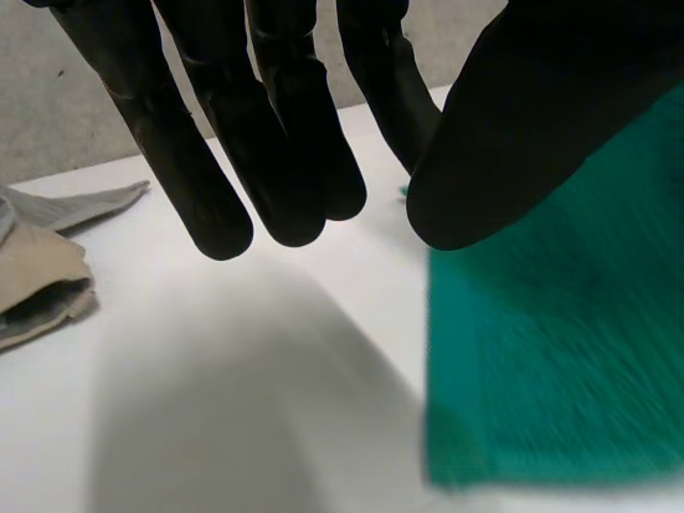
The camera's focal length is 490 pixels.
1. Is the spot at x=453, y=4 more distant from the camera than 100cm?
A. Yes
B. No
B.
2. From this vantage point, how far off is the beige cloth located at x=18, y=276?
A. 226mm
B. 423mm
A.
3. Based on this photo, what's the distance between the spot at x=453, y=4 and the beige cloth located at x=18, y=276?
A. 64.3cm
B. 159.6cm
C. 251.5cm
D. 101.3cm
A.
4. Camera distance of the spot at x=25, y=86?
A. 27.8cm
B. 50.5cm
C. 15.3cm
B.
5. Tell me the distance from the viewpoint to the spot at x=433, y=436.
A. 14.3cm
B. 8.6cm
A.
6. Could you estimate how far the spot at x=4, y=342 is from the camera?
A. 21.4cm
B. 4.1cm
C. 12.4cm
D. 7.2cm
A.
